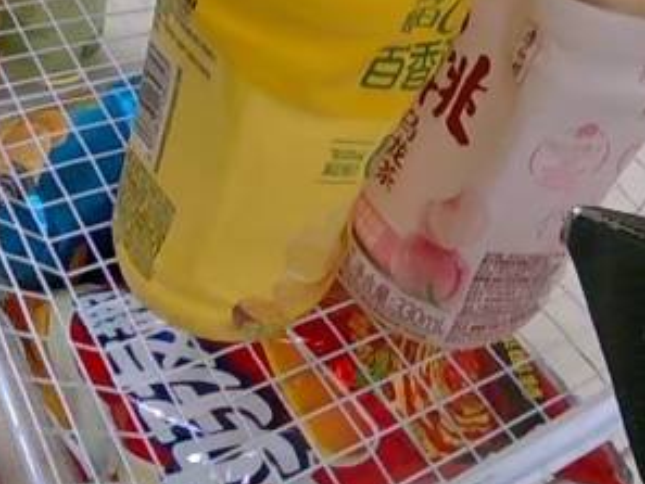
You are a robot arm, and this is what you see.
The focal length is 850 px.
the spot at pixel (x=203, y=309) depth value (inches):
9
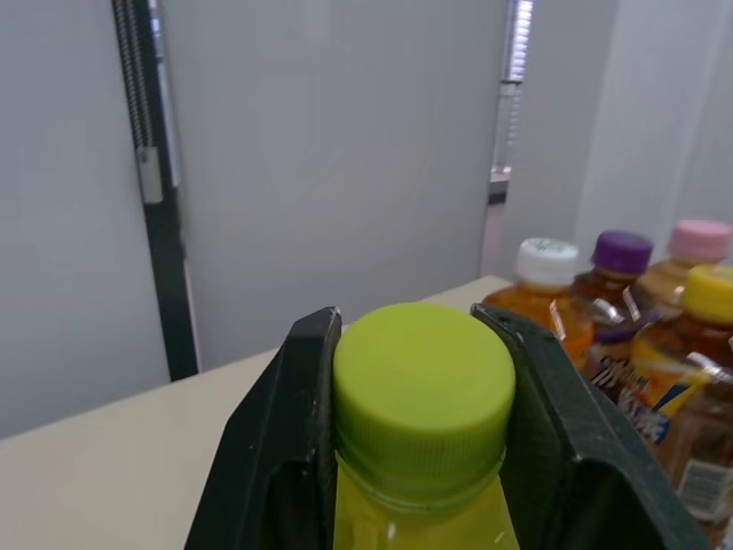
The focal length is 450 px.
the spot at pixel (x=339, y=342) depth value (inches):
3
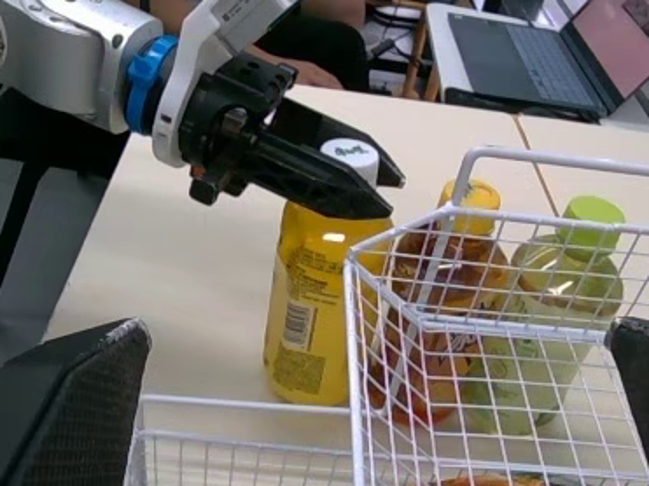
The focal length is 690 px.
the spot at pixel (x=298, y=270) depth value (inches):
14
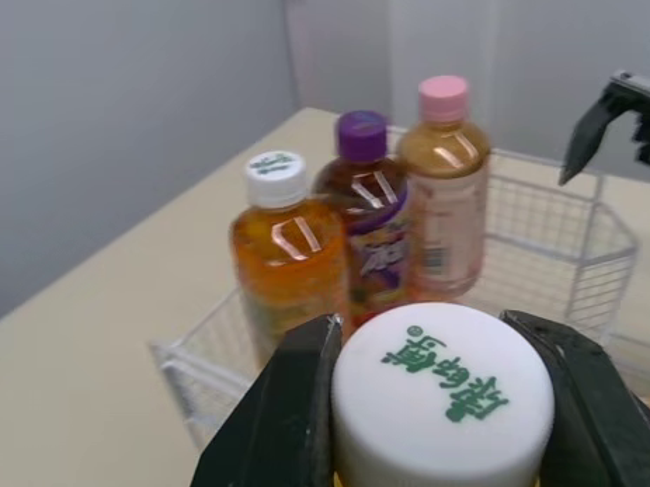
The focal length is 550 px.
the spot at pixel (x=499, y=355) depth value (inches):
3
